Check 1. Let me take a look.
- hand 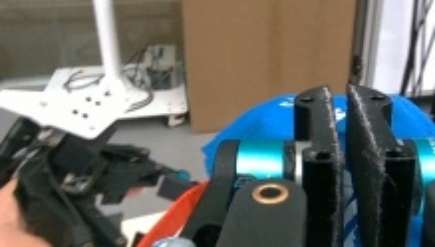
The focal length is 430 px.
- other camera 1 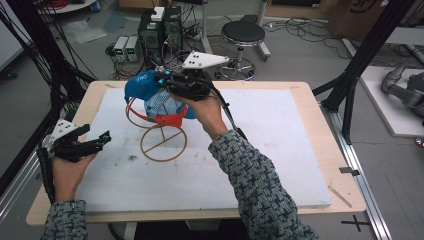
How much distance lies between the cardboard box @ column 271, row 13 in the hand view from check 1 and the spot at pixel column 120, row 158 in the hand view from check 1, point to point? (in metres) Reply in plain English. Measured in 3D, the distance from the cardboard box @ column 271, row 13 in the hand view from check 1 to the spot at pixel column 120, row 158 in the hand view from check 1 is 1.44 meters.
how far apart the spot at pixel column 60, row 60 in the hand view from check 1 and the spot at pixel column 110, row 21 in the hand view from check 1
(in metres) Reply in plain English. The estimated distance from the spot at pixel column 110, row 21 in the hand view from check 1 to the spot at pixel column 60, row 60 in the hand view from check 1 is 0.63 meters.
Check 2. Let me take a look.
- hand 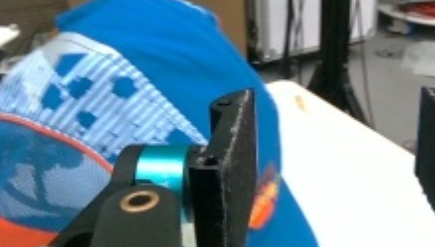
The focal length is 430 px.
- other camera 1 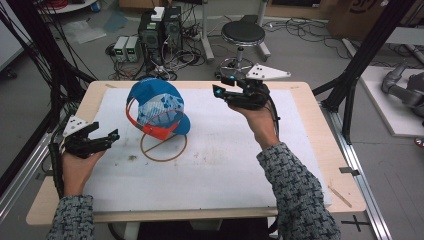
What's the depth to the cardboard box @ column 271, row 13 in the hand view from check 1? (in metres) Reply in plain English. The camera sees the cardboard box @ column 271, row 13 in the hand view from check 1 at a depth of 1.71 meters.
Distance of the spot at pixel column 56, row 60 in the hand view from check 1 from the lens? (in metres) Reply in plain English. Along the camera's viewing axis, the spot at pixel column 56, row 60 in the hand view from check 1 is 2.37 meters out.
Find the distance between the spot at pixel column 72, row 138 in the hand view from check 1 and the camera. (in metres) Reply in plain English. From where the picture was taken, the spot at pixel column 72, row 138 in the hand view from check 1 is about 0.32 meters away.
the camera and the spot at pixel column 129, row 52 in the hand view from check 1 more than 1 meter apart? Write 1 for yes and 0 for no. 1
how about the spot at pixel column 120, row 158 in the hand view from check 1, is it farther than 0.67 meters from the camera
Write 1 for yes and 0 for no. 0
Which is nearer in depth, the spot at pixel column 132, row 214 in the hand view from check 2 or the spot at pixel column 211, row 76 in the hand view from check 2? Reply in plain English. Depth-wise, of the spot at pixel column 132, row 214 in the hand view from check 2 and the spot at pixel column 211, row 76 in the hand view from check 2, the nearer is the spot at pixel column 132, row 214 in the hand view from check 2.
